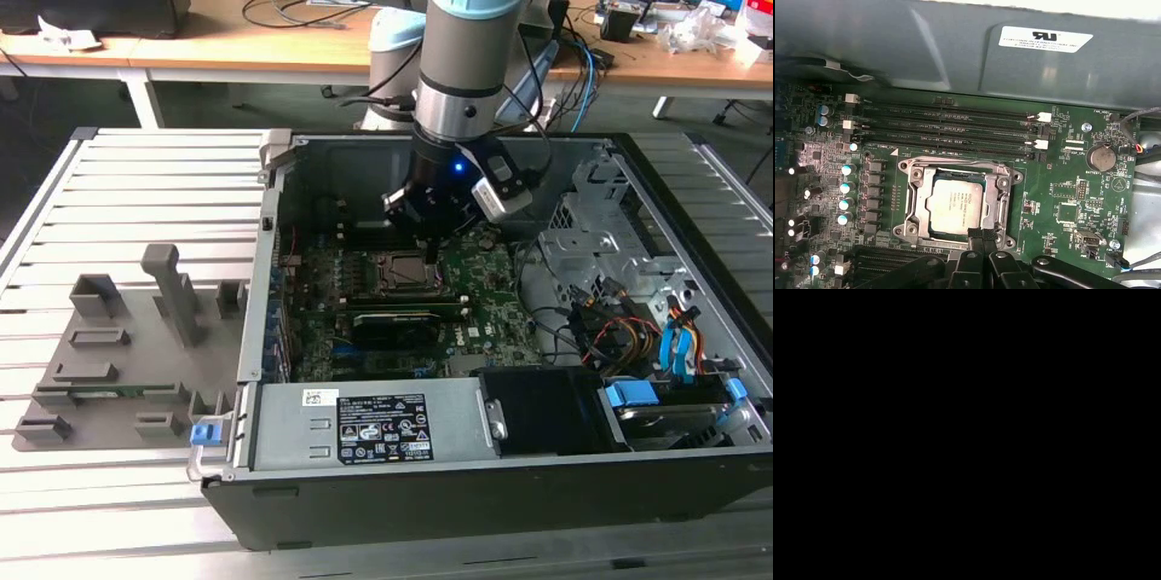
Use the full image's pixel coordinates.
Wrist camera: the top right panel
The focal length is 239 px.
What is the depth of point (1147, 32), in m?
0.074
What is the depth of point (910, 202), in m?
0.199
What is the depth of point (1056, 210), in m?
0.201
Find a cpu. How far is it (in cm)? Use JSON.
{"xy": [954, 204], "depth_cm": 19.4}
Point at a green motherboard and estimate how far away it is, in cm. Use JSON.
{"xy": [1064, 211], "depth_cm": 20.1}
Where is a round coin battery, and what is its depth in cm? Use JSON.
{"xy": [1105, 158], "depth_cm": 19.2}
